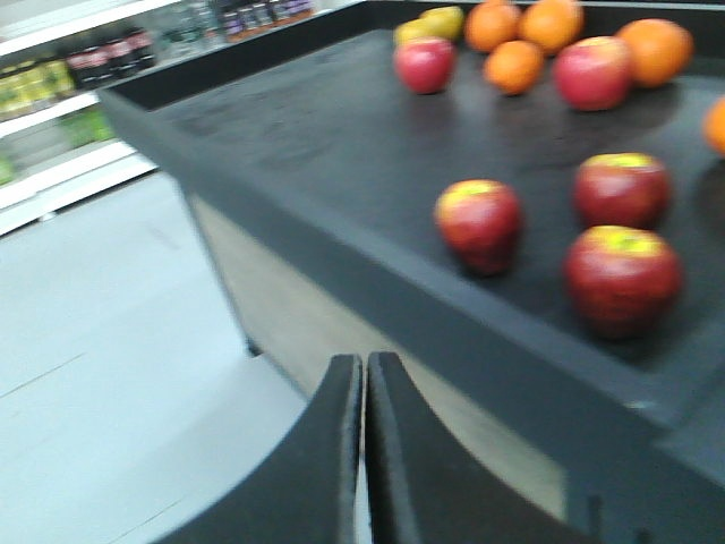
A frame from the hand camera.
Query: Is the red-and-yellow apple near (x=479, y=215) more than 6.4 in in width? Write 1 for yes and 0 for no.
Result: 0
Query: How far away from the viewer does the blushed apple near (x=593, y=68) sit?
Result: It's about 29 in away.
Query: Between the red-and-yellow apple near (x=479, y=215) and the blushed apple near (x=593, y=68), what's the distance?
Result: The distance is about 15 in.
